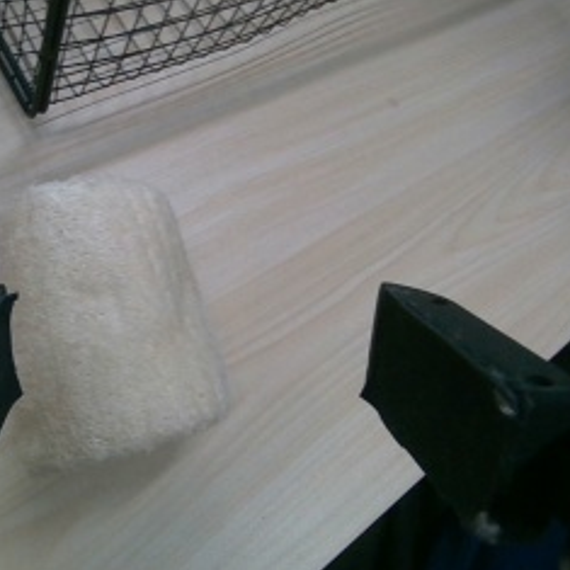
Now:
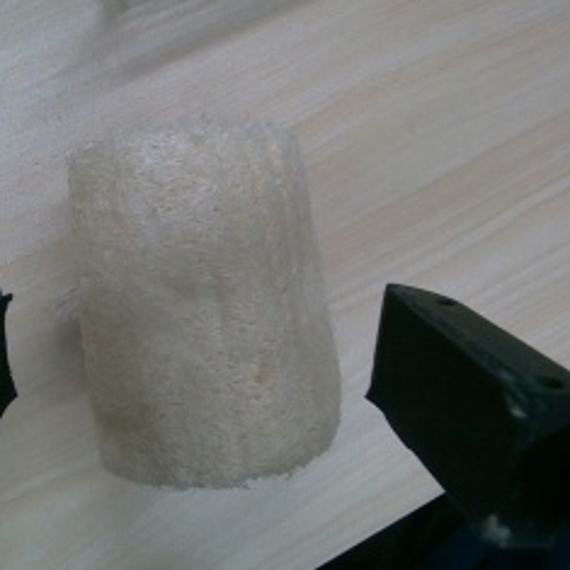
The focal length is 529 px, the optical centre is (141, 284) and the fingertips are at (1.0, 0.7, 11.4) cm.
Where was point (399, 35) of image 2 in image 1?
[243, 158]
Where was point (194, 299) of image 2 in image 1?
[96, 296]
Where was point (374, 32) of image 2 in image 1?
[226, 157]
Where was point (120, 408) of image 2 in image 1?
[39, 400]
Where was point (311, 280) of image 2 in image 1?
[190, 289]
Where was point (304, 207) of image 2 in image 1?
[177, 238]
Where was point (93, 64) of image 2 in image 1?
[15, 175]
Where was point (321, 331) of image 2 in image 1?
[203, 331]
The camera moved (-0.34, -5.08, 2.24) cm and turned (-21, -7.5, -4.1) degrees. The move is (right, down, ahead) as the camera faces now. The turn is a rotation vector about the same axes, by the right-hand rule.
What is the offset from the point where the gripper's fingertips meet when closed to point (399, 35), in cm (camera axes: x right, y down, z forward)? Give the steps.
In image 1: (243, 158)
Lens distortion: small
Corrected for the turn = (243, 158) rotated by (21, 7.5, 4.1) degrees = (363, -76)
Disparity in y = -76 - 35 = -111 px
Pixels from centre = -76 - 284 = -360 px
Depth = (focal length * move down - pixels from centre * move ahead) / disparity = (529 * (-5.08) - (-360) * 2.24) / (-111) = (-2687.32 - (-806.4)) / (-111) = -1880.92 / (-111) = 16.9 cm
Right of the camera ~ 8.3 cm
Down from the camera ~ -8.1 cm
Offset = (right, down, depth) - fingertips = (8.3, -8.1, 16.9) - (1.0, 0.7, 11.4) = (7.3, -8.8, 5.5) cm
Would closing now pinch that exact spot? no
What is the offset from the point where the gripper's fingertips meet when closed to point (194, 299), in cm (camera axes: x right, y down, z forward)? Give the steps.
In image 1: (96, 296)
Lens distortion: small
Corrected for the turn = (96, 296) rotated by (21, 7.5, 4.1) degrees = (172, 94)
Disparity in y = 94 - 299 = -205 px
Pixels from centre = 94 - 284 = -190 px
Depth = (focal length * move down - pixels from centre * move ahead) / disparity = (529 * (-5.08) - (-190) * 2.24) / (-205) = (-2687.32 - (-425.6)) / (-205) = -2261.72 / (-205) = 11.0 cm
Right of the camera = (x - centre x) * depth / focal length = (194 - 141) * 11.0 / 529 = 1.1 cm
Down from the camera = (y - centre y) * depth / focal length = (299 - 284) * 11.0 / 529 = 0.3 cm
Offset = (right, down, depth) - fingertips = (1.1, 0.3, 11.0) - (1.0, 0.7, 11.4) = (0.1, -0.4, -0.4) cm
Would closing now pinch that exact spot? yes
